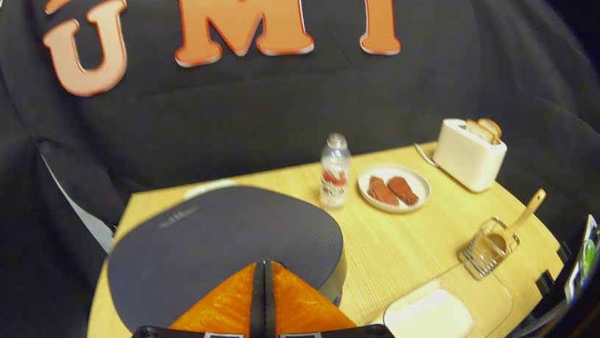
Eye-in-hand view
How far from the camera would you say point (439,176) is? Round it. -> 54 cm
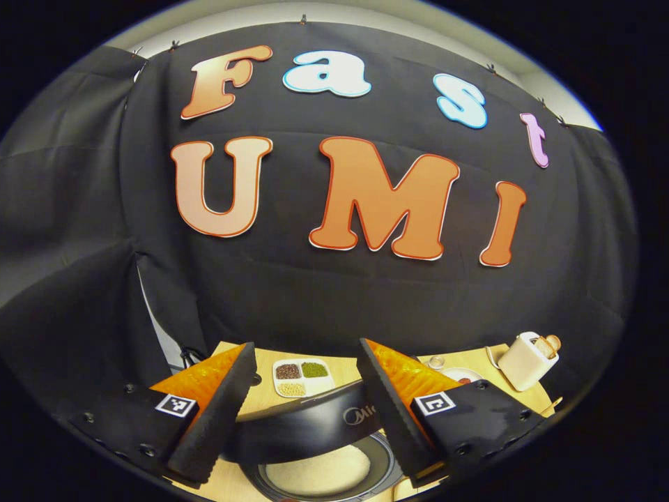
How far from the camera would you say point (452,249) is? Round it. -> 55 cm
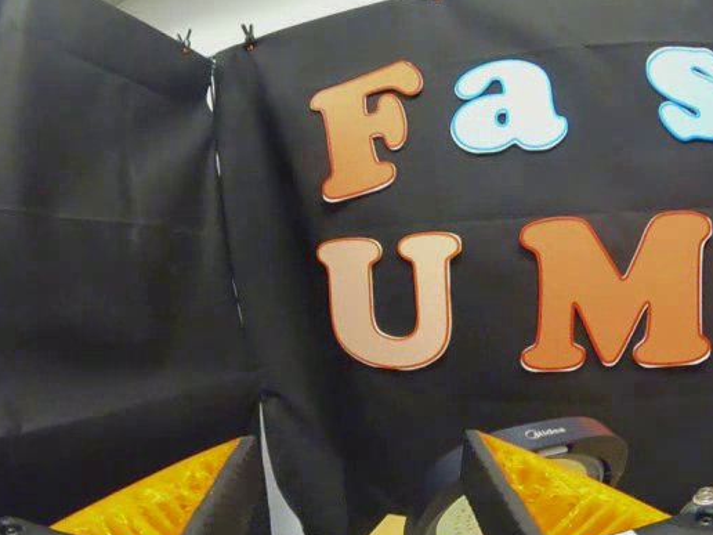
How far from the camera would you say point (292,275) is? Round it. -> 104 cm
